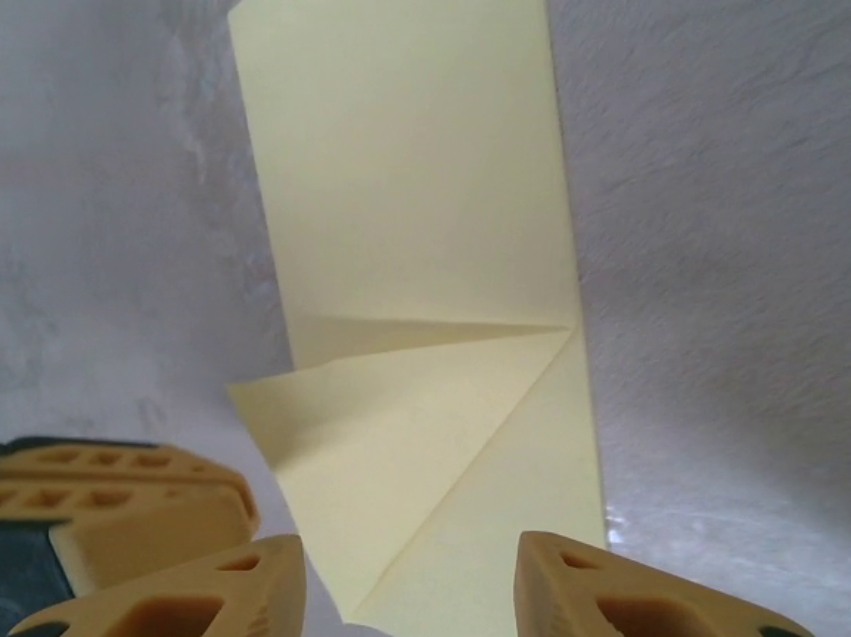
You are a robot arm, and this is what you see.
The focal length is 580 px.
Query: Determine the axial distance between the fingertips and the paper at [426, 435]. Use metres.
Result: 0.061
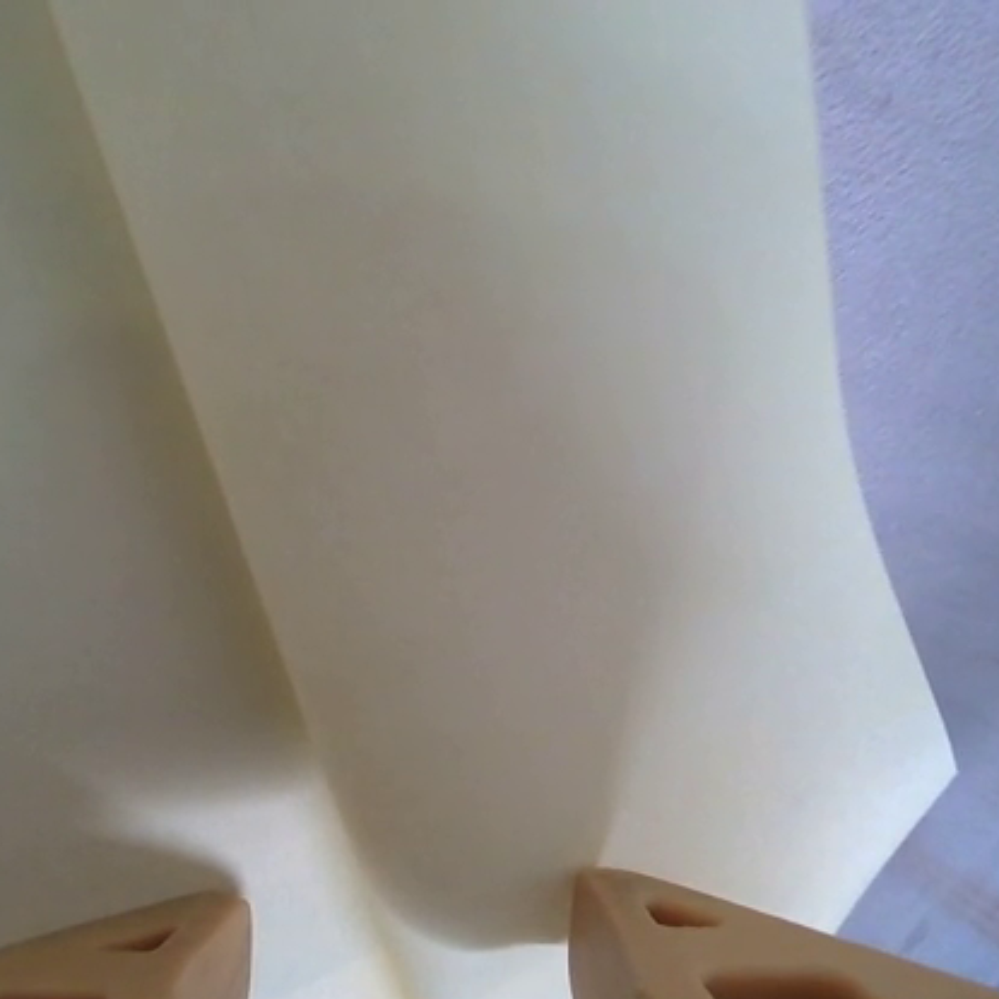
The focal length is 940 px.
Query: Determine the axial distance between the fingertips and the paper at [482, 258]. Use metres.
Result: 0.006
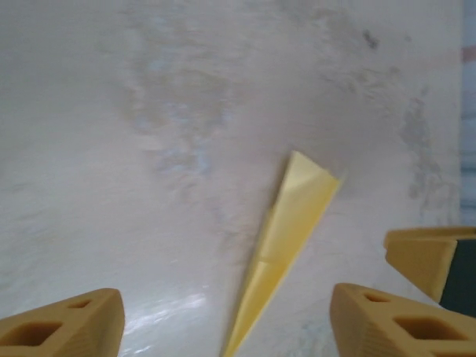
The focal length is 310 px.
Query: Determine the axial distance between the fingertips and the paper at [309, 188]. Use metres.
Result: 0.201
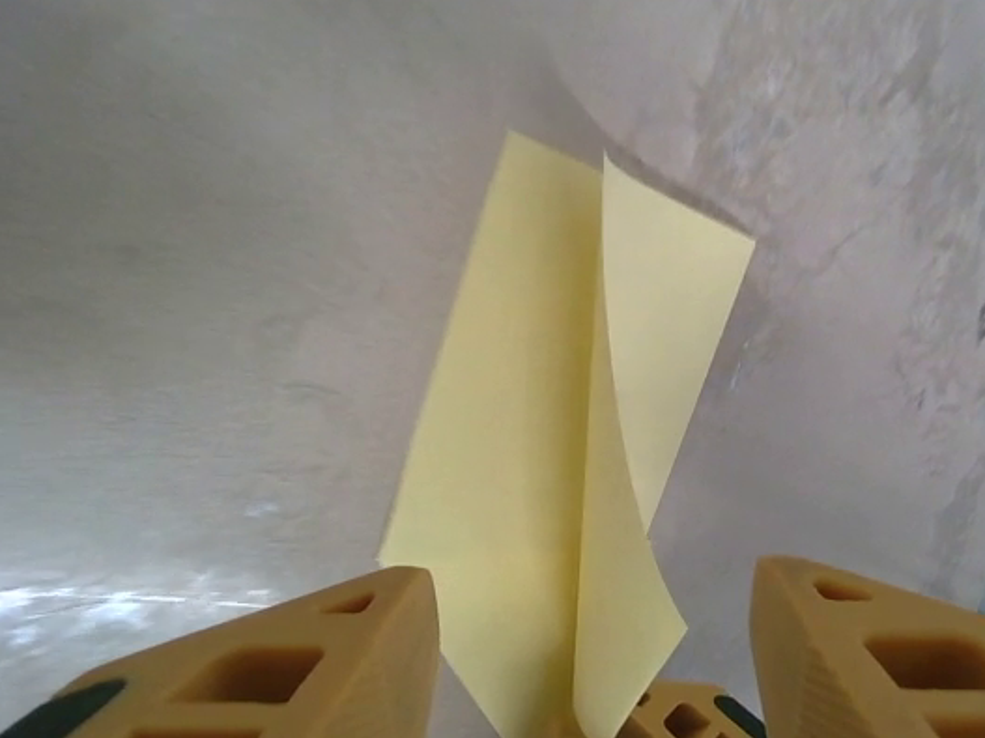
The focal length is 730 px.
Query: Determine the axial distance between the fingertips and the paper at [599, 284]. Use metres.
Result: 0.099
